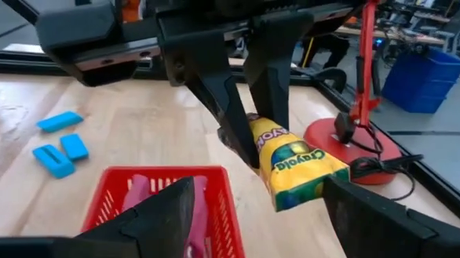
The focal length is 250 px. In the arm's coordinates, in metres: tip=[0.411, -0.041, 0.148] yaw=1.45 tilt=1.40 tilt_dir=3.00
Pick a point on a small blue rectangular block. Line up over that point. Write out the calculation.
Small blue rectangular block: at (74, 147)
Going straight down, the gripper lands at: (259, 185)
Gap right in the image ≈ -0.201 m
Gap up in the image ≈ 0.185 m
Image right, in the arm's axes = (cos(yaw), sin(yaw)) = (cos(1.45), sin(1.45)) = (0.121, 0.993)
Image up, in the arm's axes = (-sin(yaw), cos(yaw)) = (-0.993, 0.121)
Move = gap right * image right + gap up * image up = -0.201 * (0.121, 0.993) + 0.185 * (-0.993, 0.121) = (-0.208, -0.177) m
Target = tip + move = (0.411, -0.041) + (-0.208, -0.177) = (0.203, -0.218) m
Length of the move = sqrt((-0.208)^2 + (-0.177)^2) = 0.273 m
Lined up before the move (within 0.02 m)? 0.273 >= 0.02, so no
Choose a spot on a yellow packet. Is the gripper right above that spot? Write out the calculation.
Yellow packet: at (297, 165)
Going straight down, the gripper lands at: (259, 185)
Gap right in the image ≈ 0.013 m
Gap up in the image ≈ 0.000 m
Image right, in the arm's axes = (cos(yaw), sin(yaw)) = (cos(1.45), sin(1.45)) = (0.121, 0.993)
Image up, in the arm's axes = (-sin(yaw), cos(yaw)) = (-0.993, 0.121)
Move = gap right * image right + gap up * image up = 0.013 * (0.121, 0.993) + 0.000 * (-0.993, 0.121) = (0.002, 0.013) m
Target = tip + move = (0.411, -0.041) + (0.002, 0.013) = (0.413, -0.028) m
Length of the move = sqrt(0.002^2 + 0.013^2) = 0.013 m
Lined up (within 0.02 m)? 0.013 < 0.02, so yes
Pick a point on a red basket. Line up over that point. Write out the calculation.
Red basket: at (224, 244)
Going straight down, the gripper lands at: (259, 185)
Gap right in the image ≈ -0.008 m
Gap up in the image ≈ 0.047 m, ignoring height (the point only appears below the landing spot because of the viewpoint)
Image right, in the arm's axes = (cos(yaw), sin(yaw)) = (cos(1.45), sin(1.45)) = (0.121, 0.993)
Image up, in the arm's axes = (-sin(yaw), cos(yaw)) = (-0.993, 0.121)
Move = gap right * image right + gap up * image up = -0.008 * (0.121, 0.993) + 0.047 * (-0.993, 0.121) = (-0.048, -0.002) m
Target = tip + move = (0.411, -0.041) + (-0.048, -0.002) = (0.363, -0.043) m
Length of the move = sqrt((-0.048)^2 + (-0.002)^2) = 0.048 m
Lined up before the move (within 0.02 m)? 0.048 >= 0.02, so no
